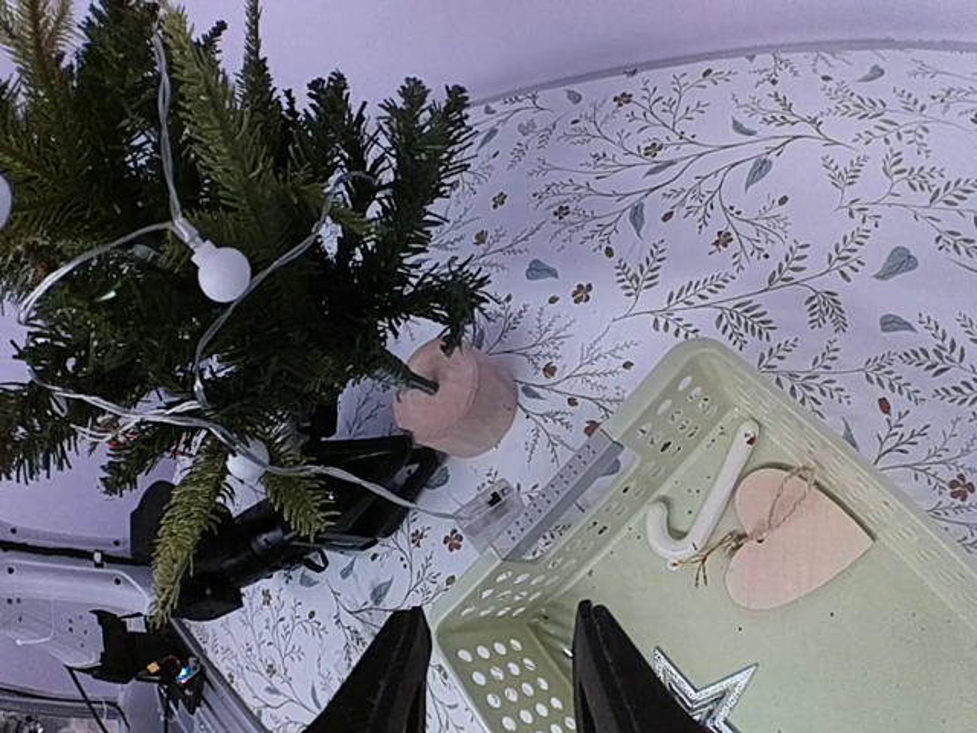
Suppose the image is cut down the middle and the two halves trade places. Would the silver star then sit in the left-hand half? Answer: yes
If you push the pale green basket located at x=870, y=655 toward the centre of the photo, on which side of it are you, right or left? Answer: right
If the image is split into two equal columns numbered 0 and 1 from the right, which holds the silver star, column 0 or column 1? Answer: column 0
